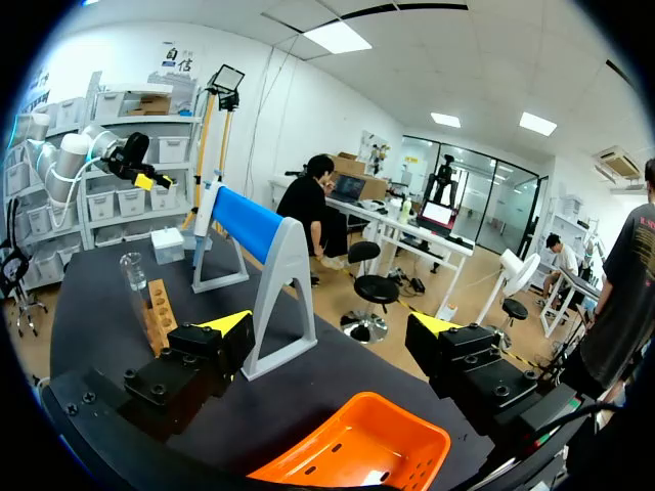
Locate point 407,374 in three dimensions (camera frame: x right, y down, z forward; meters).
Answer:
(0.152, 0.271, 0.349)

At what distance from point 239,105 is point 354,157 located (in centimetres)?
244.4

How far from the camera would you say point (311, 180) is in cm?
168.6

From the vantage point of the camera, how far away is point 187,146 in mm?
1554

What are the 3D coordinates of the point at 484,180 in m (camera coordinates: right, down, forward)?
(3.779, -1.441, 4.230)

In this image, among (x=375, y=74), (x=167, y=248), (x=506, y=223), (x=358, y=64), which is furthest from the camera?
(x=506, y=223)

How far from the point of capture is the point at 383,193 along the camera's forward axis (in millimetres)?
3632

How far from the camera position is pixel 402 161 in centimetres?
555.8

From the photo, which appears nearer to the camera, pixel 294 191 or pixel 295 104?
pixel 294 191

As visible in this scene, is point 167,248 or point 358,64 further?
point 358,64

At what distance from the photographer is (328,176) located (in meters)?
1.78

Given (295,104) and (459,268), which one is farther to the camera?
(295,104)

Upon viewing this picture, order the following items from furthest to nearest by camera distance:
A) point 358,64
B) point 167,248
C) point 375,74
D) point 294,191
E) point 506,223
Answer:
point 506,223, point 375,74, point 358,64, point 294,191, point 167,248

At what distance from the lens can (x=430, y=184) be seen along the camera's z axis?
2.75 meters

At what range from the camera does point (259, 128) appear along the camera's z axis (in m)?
2.42

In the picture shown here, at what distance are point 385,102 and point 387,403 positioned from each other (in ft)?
15.93

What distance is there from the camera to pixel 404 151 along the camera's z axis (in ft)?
17.91

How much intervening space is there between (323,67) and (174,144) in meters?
2.54

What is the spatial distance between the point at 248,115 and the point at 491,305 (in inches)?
150.66

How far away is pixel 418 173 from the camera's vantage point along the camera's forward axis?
531.4cm

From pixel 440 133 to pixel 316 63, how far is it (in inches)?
150.00

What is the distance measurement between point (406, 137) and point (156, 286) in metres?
6.31

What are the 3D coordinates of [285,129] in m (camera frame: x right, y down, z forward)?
(-0.658, -1.544, 2.727)
